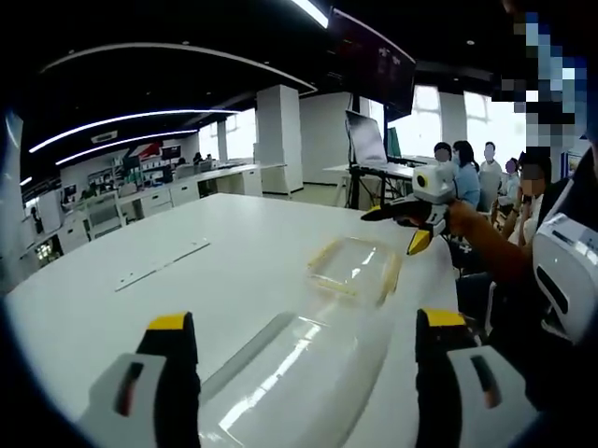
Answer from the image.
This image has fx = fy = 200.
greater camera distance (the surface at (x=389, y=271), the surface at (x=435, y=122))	the surface at (x=435, y=122)
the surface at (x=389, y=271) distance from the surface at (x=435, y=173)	0.7 feet
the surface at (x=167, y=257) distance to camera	1.3 feet
